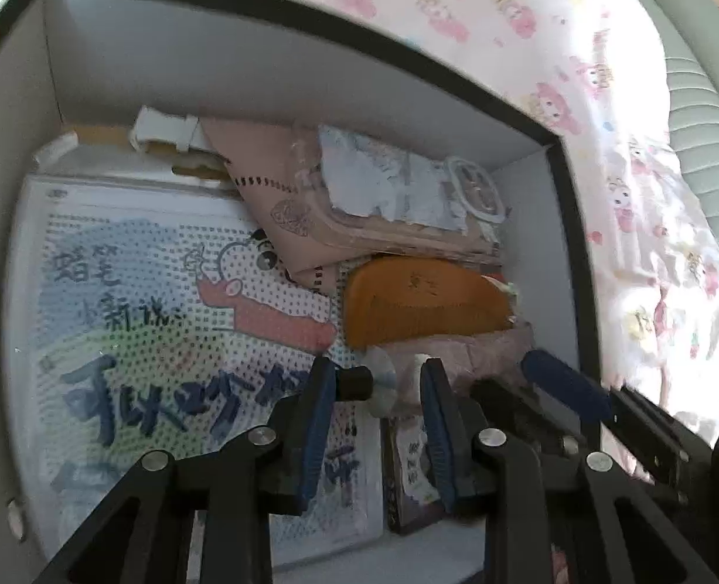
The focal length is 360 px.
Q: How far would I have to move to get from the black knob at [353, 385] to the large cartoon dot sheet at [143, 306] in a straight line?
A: 0.087 m.
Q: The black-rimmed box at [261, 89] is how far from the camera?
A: 0.138 m.
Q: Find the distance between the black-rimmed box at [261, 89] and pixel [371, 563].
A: 0.230 m.
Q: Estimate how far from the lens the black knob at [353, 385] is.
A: 0.137 m.
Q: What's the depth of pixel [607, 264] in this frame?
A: 0.345 m.
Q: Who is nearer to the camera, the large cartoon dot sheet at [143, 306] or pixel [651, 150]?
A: The large cartoon dot sheet at [143, 306].
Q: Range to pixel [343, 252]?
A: 0.153 m.
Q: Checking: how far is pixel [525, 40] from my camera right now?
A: 0.399 m.
